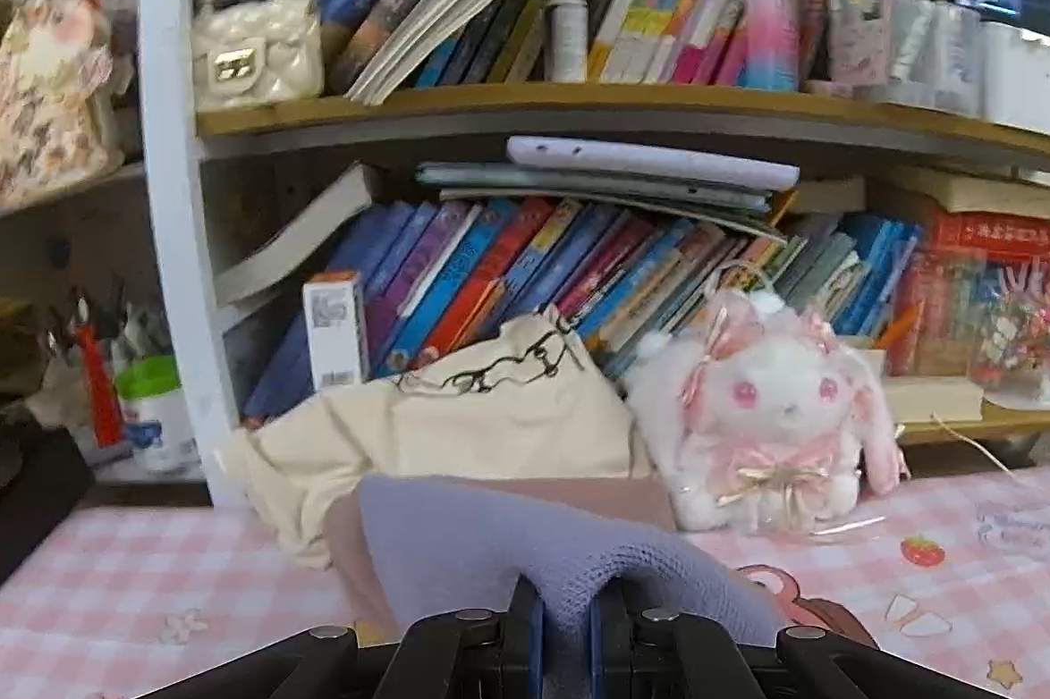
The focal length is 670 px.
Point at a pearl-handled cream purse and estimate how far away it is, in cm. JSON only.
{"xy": [255, 48], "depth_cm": 40.3}
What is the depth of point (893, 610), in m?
0.394
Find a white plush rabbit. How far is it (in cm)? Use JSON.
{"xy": [778, 424], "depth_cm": 45.2}
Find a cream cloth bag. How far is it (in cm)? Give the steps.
Location: (474, 424)
Opposite edges: (243, 492), (614, 386)
Span in pixels = √((614 - 243)² + (492 - 386)²) = 386 px
Actual span ≈ 30.1 cm
Depth = focal length × actual span / span in pixels = 670 × 30.1 / 386 = 52.2 cm
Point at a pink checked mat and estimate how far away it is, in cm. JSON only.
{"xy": [125, 611], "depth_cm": 38.8}
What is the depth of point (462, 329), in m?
0.559
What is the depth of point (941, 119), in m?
0.443
